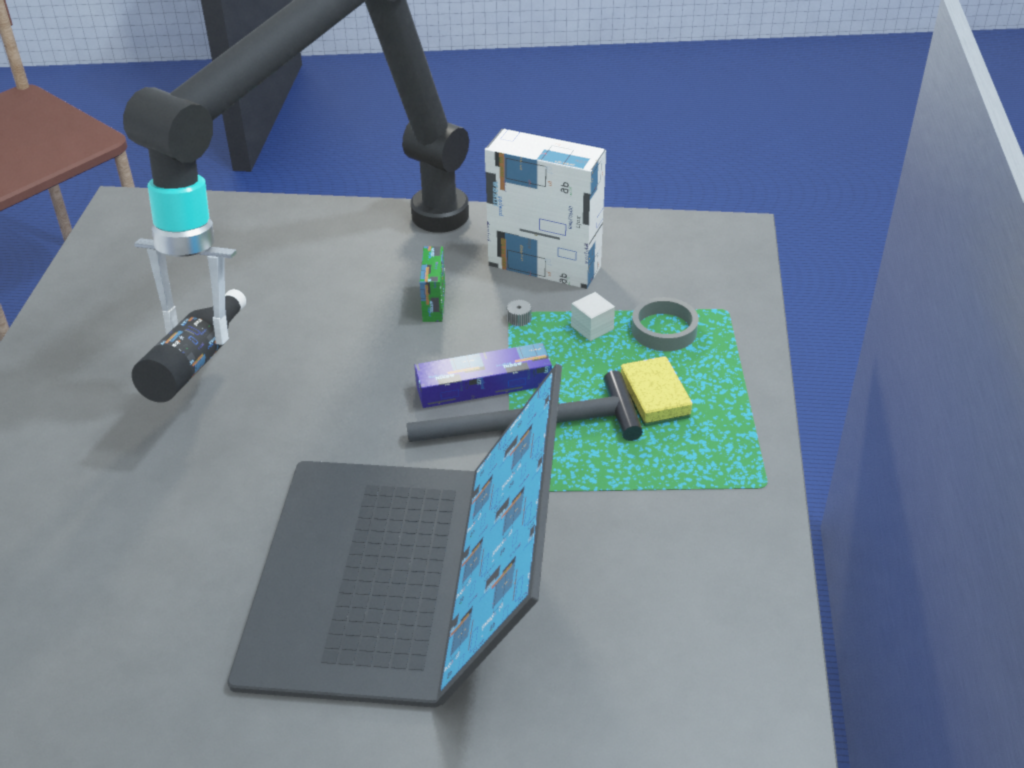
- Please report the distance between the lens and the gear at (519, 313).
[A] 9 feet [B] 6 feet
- [B]
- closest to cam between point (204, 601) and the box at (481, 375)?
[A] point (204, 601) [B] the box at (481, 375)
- [A]
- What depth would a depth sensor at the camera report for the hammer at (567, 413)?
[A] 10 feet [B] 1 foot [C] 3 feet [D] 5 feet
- [D]
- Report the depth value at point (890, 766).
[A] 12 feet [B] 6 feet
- [B]
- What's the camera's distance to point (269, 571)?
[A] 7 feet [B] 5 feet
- [B]
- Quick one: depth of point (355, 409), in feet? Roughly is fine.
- 5 feet.
